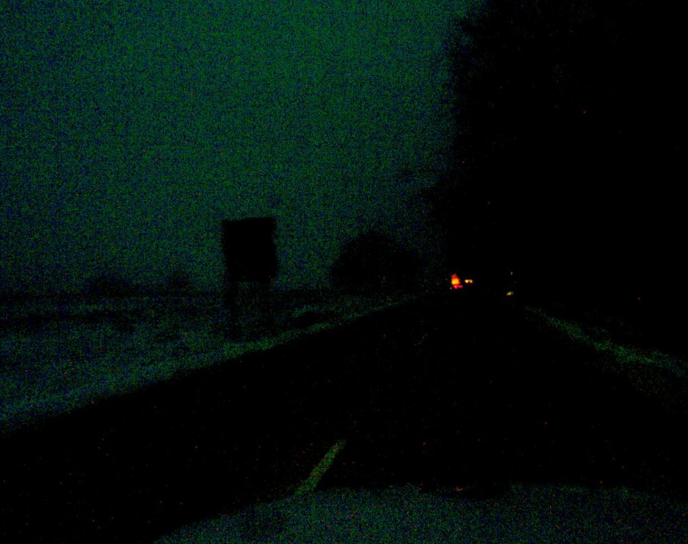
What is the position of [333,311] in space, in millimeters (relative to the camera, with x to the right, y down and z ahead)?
(-260, 2385, 34823)

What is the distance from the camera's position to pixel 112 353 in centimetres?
1426

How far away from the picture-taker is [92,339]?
17.0m

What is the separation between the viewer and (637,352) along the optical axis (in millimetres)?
9809

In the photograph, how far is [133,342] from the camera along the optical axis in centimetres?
1706

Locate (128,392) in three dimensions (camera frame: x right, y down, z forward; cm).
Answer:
(-292, 170, 867)

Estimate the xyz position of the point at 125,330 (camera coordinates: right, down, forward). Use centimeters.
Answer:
(-694, 192, 2038)

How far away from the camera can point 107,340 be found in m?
16.7

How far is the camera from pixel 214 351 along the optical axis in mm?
14493

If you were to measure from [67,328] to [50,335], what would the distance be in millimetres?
2462

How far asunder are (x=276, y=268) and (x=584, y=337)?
10.3 m

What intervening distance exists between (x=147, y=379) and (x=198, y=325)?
12837 millimetres

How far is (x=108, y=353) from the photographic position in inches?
562

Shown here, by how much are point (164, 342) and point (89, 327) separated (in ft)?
20.8

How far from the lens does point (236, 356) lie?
12.4 meters

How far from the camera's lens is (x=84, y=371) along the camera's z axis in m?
12.4

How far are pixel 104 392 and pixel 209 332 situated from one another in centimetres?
1001

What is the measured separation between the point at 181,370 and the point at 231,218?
30.9 feet
